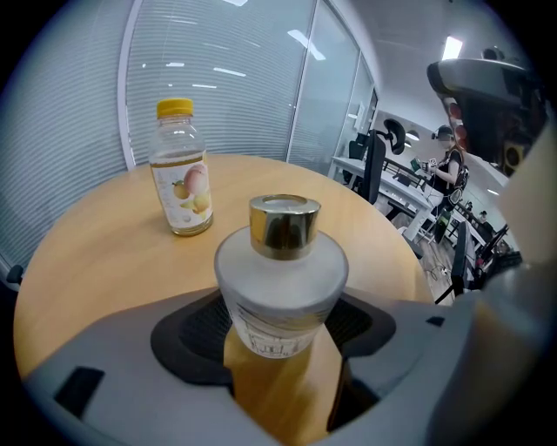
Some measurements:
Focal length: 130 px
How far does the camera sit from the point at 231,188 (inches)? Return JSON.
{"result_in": 12}

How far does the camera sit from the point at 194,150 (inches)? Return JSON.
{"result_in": 5}

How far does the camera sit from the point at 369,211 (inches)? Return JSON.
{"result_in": 13}

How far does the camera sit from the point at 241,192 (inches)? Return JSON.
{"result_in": 12}

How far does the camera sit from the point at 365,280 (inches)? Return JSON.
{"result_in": 6}

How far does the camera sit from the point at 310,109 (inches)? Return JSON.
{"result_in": 37}

